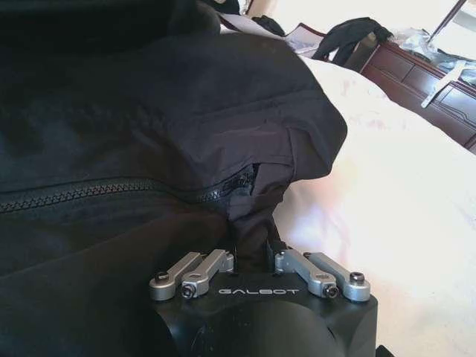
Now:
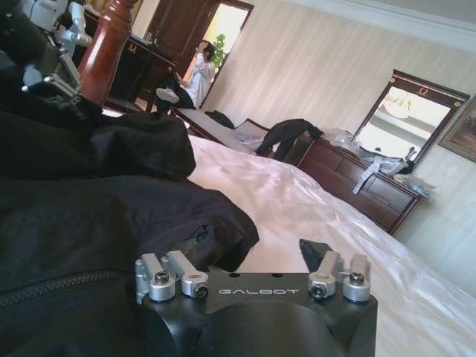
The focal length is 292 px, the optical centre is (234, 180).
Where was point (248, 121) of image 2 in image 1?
[300, 26]
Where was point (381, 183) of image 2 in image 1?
[460, 94]
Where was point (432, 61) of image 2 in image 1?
out of view
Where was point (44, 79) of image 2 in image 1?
out of view
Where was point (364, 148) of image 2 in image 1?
[443, 51]
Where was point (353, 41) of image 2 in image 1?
out of view
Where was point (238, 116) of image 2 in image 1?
[289, 21]
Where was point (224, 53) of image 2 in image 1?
out of view
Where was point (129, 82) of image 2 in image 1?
out of view
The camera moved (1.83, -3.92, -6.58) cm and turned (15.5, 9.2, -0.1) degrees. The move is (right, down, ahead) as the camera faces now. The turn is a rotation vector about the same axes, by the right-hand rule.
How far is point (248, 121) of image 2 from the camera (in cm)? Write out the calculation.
Match in image 1: (300, 26)
Lens distortion: small
Corrected for the turn = (300, 26) rotated by (-15.5, -9.2, 0.1) degrees = (248, 119)
Parallax in y = 119 - 121 = -2 px, too small to triangulate
Depth: about 412.1 cm
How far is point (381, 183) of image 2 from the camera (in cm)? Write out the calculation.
Match in image 1: (460, 94)
Lens distortion: small
Corrected for the turn = (460, 94) rotated by (-15.5, -9.2, 0.1) degrees = (386, 180)
Parallax in x = 386 - 381 = 5 px, too small to triangulate
Depth: about 273.1 cm
